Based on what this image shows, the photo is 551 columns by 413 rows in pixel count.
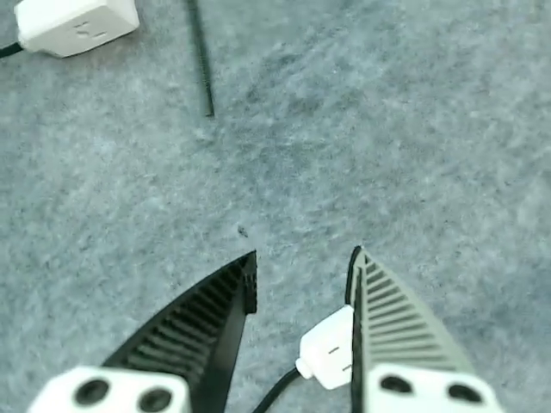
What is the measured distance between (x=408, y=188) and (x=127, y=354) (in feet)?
0.506

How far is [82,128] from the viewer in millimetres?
200

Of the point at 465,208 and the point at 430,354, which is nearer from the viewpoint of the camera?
the point at 430,354

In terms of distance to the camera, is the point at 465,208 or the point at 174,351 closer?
the point at 174,351

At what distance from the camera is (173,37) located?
18.7 cm

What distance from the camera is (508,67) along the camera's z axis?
0.593ft

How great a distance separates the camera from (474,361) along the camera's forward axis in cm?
21.5

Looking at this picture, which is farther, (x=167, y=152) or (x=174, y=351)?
(x=167, y=152)

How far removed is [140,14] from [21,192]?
114 mm

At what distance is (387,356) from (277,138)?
12.9cm

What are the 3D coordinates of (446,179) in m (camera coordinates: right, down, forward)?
(0.087, -0.012, 0.194)

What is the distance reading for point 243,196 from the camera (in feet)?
0.655

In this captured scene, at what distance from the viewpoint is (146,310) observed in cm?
21.7

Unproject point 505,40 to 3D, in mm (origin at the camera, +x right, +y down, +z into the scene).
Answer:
(108, -74, 178)

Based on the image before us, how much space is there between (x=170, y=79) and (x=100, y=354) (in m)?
0.159

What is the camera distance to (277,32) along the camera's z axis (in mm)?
182

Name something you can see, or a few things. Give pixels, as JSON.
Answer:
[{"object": "white connector", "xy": [331, 353]}]

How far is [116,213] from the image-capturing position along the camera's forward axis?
0.681ft
